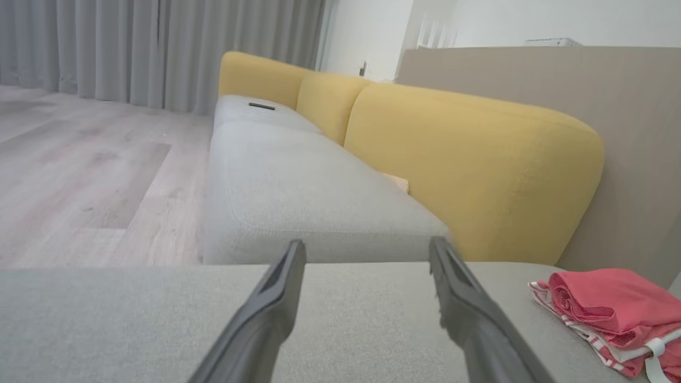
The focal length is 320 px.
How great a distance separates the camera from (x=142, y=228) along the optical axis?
112.9 cm

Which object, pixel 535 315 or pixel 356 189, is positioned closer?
pixel 535 315

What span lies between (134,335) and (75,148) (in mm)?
1967

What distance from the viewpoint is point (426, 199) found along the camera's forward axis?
3.237 ft

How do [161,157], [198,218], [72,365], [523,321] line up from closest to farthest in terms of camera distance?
[72,365]
[523,321]
[198,218]
[161,157]

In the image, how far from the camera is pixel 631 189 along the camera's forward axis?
72.2 cm

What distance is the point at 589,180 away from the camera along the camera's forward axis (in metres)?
0.74

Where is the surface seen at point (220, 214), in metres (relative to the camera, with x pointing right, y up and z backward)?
(-0.245, -0.050, -0.663)

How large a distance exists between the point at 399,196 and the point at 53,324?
0.76 metres

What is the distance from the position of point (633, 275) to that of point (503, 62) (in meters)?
0.98

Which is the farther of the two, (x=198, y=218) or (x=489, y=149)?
(x=198, y=218)

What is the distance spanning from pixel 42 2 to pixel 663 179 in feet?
13.92

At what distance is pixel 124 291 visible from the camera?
315mm

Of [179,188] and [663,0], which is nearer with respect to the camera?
[663,0]

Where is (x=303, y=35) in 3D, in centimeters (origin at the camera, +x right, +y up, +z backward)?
(-38.8, 168.3, -356.8)

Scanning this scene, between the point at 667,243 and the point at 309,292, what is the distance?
859 mm

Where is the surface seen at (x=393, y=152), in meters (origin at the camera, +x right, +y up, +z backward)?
(0.204, 0.149, -1.219)

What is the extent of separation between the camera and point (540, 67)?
1018mm

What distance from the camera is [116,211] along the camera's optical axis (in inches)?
47.45

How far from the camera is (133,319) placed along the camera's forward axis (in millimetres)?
277

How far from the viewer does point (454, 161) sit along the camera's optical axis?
0.89m

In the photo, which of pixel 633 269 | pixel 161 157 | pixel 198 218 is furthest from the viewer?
pixel 161 157

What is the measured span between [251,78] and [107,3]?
5.008 ft
